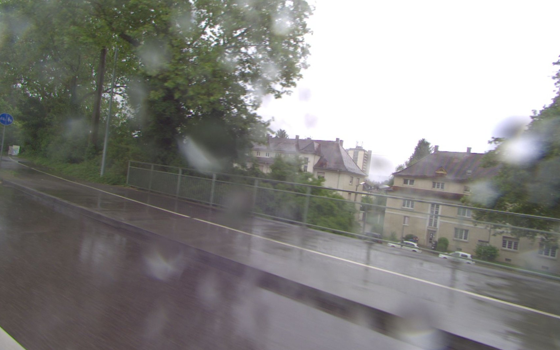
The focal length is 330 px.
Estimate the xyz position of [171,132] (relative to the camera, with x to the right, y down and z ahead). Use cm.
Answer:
(-511, -195, 1537)

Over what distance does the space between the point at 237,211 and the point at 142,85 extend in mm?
6836

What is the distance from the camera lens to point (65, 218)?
7873mm

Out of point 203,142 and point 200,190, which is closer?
point 200,190

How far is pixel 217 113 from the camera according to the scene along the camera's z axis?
1530cm

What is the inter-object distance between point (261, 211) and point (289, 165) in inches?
198

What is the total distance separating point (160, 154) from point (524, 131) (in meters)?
27.9

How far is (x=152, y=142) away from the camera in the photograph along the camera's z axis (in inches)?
632

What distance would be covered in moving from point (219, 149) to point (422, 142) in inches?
2809

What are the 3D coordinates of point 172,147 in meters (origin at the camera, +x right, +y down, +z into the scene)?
(-5.22, -1.25, 15.73)

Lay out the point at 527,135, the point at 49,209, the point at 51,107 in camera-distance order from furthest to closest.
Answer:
the point at 51,107, the point at 527,135, the point at 49,209

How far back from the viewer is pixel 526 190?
76.0ft

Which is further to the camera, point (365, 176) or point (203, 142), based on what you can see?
point (365, 176)

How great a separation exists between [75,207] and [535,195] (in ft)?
94.8

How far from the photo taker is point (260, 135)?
1646 cm

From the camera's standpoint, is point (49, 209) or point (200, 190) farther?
point (200, 190)

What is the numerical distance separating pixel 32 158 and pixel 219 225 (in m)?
33.2

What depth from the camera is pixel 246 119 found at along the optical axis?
14.4 meters

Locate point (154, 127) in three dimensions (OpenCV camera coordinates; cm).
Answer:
(-553, -200, 1429)

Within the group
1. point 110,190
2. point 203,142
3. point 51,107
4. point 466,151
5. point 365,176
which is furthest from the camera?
point 365,176

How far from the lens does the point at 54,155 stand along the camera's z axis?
86.6 ft

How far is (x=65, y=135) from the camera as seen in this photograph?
26.8m

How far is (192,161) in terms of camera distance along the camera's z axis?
15.2 metres
